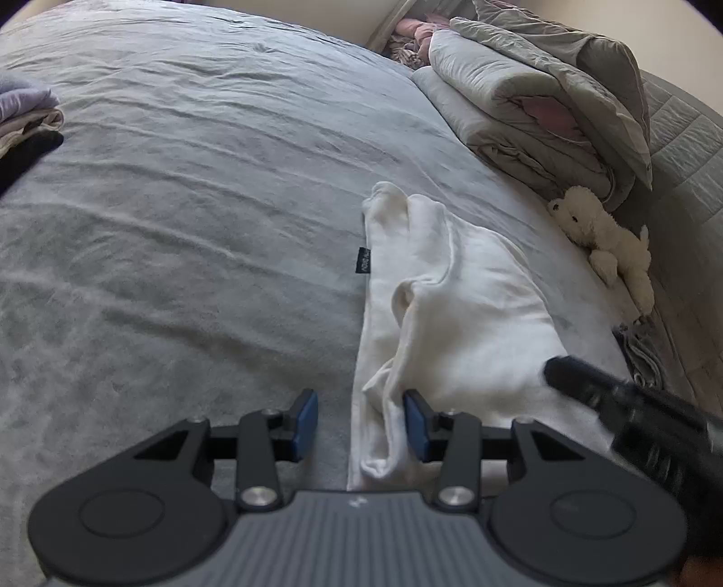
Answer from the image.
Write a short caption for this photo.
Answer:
Gripper reaching for folded white clothing
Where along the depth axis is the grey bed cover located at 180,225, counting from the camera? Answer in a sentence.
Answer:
It's about 0.176 meters away.
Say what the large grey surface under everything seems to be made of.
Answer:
Soft, wrinkled fabric
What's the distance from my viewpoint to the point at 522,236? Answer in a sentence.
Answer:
It's 0.416 meters away.
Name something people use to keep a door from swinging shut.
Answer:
A doorstop
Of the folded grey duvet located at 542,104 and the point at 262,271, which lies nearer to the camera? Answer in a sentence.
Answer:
The point at 262,271 is closer.
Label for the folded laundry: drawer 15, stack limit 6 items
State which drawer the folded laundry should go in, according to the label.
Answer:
Drawer 15
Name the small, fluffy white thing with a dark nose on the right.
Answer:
A stuffed animal
